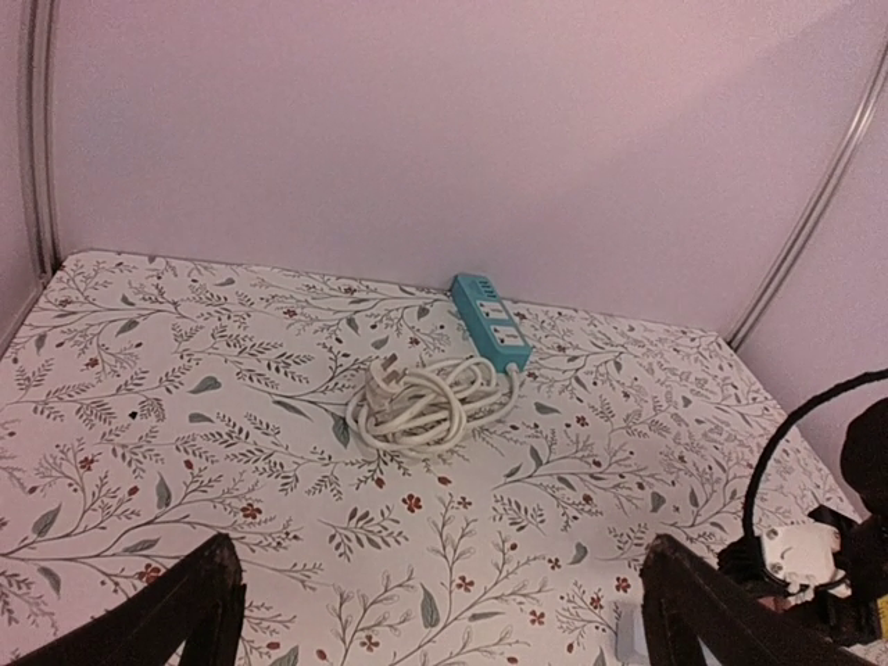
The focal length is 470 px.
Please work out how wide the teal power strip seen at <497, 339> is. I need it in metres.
0.056
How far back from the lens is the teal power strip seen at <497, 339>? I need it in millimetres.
537
